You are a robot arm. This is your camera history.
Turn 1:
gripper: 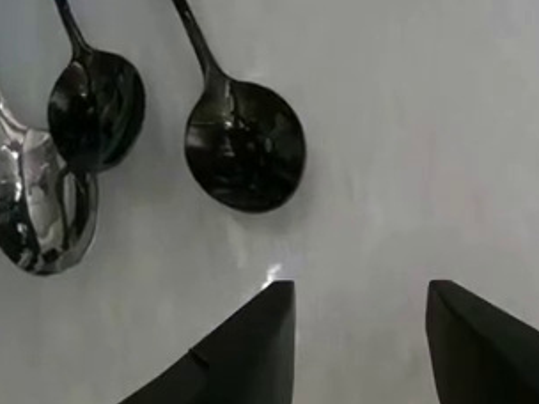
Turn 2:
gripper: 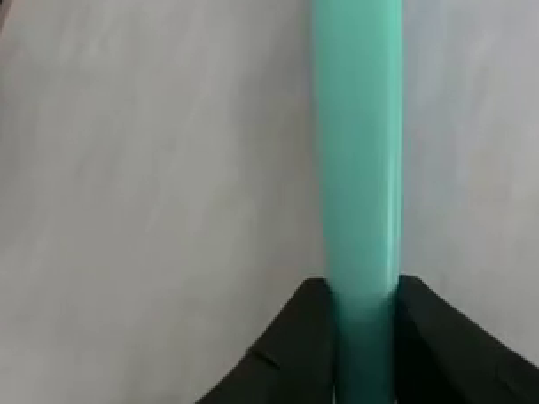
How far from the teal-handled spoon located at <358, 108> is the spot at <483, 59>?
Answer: 3.7 cm
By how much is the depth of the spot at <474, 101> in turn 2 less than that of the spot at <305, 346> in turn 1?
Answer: 7.2 cm
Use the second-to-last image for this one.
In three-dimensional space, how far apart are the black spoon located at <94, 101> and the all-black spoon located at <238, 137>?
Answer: 4.9 cm
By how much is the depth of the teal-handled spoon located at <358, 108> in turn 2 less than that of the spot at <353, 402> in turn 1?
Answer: 8.5 cm
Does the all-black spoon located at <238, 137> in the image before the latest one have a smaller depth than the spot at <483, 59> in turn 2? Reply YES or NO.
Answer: NO
